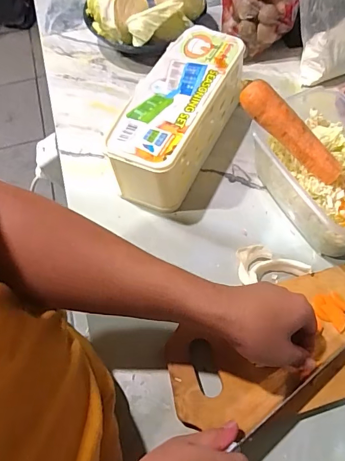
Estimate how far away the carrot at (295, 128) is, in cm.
46.8
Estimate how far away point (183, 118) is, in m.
0.493
